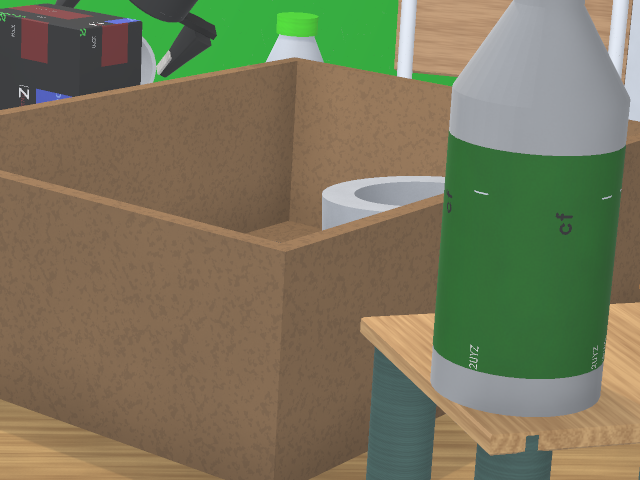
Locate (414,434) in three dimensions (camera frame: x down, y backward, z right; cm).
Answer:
(8.2, -77.9, 4.0)

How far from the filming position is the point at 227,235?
2.801ft

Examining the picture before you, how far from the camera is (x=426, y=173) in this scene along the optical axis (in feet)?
4.109

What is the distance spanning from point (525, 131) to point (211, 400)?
0.920ft

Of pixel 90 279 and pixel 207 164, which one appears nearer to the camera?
pixel 90 279

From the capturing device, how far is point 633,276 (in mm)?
1138

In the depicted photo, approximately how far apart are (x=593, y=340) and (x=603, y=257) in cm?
3.2

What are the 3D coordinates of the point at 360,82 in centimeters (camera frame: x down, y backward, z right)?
(-10.9, -127.1, 2.8)

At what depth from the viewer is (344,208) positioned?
1.060 meters

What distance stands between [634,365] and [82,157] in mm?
492

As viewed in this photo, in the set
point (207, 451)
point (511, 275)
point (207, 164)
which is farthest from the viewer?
point (207, 164)

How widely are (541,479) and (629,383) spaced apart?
7.1cm

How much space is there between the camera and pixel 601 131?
65.9 cm

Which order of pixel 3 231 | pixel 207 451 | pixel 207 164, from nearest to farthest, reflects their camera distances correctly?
1. pixel 207 451
2. pixel 3 231
3. pixel 207 164

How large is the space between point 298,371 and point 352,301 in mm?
48

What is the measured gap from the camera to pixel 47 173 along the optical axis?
111.8cm

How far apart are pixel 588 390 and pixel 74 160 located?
52.1 cm

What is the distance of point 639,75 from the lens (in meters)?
5.399

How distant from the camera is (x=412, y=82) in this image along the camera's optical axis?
1.245 metres

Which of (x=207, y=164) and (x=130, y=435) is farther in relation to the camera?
(x=207, y=164)

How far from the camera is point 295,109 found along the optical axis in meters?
1.310

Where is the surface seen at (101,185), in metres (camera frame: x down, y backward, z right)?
(-0.034, -1.160, -0.138)
